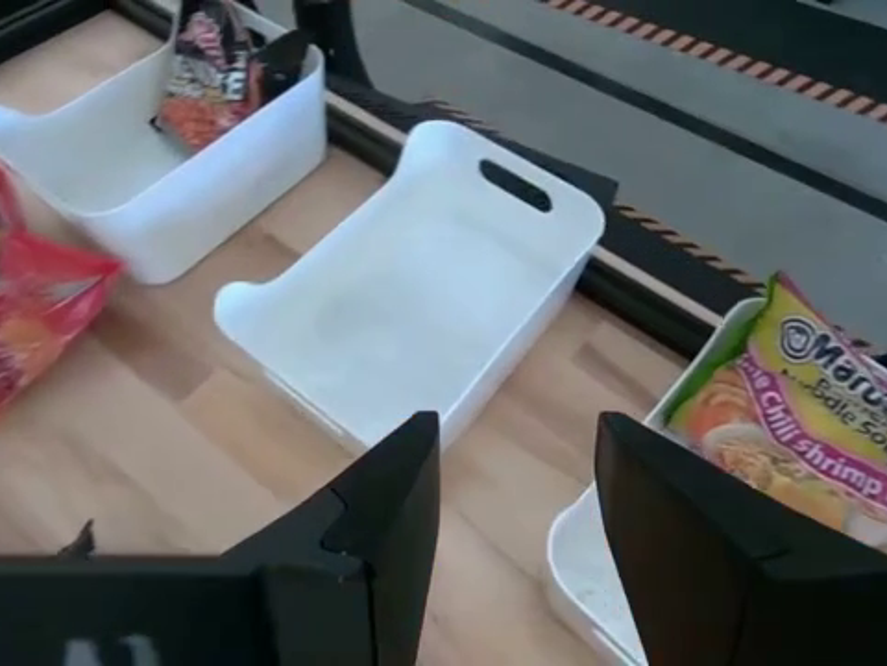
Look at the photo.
Suppose I flip the picture like a mirror. Where does the green packet seen at (826, 426) land relative to the dark packet seen at (218, 76): left or right? Format: JSON
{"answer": "left"}
Would the centre of the photo get closer to the green packet seen at (826, 426) if the green packet seen at (826, 426) were nudged slightly leftward? Format: JSON
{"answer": "yes"}
If the gripper ignored the item closer to the image's top edge, which of the green packet seen at (826, 426) or the dark packet seen at (218, 76) would it pick? Format: JSON
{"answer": "the green packet"}
Suppose two copies of the dark packet seen at (218, 76) slid sideways at the same speed in opposite directions. Which way, left or right, is the one that exits the photo first going? Format: JSON
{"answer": "left"}
